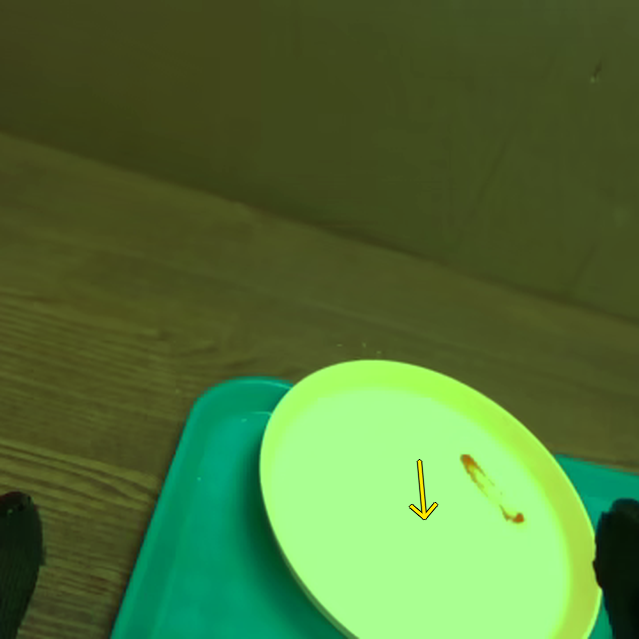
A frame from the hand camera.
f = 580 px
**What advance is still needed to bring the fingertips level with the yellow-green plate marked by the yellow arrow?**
~16.1 cm

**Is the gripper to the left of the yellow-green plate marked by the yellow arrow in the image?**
yes

